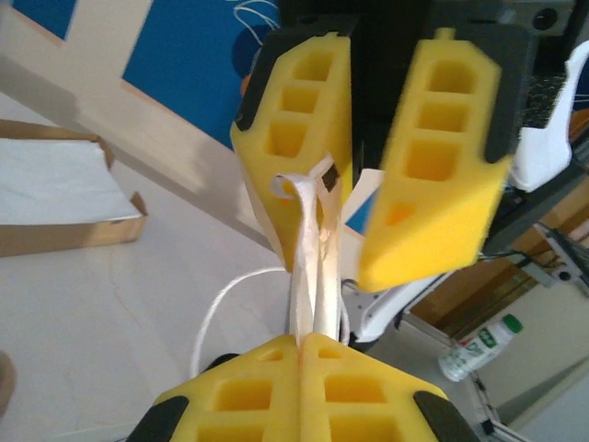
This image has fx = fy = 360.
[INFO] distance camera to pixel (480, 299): 109.5 cm
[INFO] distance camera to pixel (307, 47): 10.5 cm
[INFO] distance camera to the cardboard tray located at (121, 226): 53.1 cm
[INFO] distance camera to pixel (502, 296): 107.9 cm
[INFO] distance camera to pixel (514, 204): 37.5 cm
